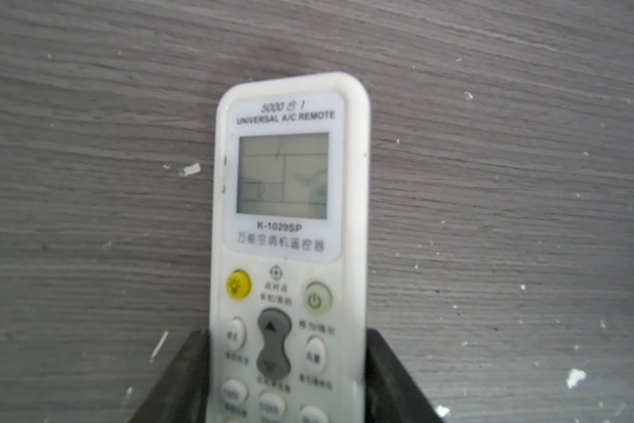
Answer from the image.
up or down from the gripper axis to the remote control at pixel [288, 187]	up
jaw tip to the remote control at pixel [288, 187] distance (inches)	2
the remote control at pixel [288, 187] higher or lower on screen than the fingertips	higher
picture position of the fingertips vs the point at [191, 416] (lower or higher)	higher
